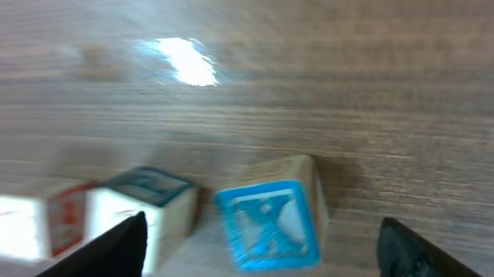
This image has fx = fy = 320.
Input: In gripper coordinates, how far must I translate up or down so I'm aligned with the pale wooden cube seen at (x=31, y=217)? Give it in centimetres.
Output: It's 2.6 centimetres down.
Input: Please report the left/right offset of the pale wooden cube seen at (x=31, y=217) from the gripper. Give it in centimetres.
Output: Estimate: 10.0 centimetres left.
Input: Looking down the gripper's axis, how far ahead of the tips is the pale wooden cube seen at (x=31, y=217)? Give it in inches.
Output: Around 1.4 inches to go.
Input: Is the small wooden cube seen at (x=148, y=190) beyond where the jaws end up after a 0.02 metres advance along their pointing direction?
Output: Yes
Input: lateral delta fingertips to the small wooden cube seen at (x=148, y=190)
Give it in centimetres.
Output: Should be 4.7 centimetres left.
